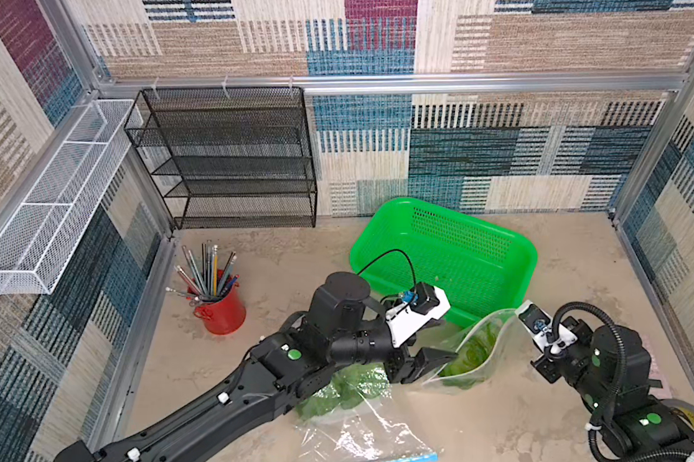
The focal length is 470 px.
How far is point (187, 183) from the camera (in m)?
1.136
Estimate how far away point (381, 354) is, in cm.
62.5
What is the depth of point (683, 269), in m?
1.022
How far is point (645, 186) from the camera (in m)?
1.152
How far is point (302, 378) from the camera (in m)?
0.538
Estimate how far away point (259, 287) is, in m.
1.105
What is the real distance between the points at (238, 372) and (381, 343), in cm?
18.7
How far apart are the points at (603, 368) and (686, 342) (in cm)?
56.3
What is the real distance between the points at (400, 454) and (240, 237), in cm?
67.5
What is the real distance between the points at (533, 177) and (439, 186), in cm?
23.6
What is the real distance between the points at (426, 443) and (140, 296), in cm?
76.8
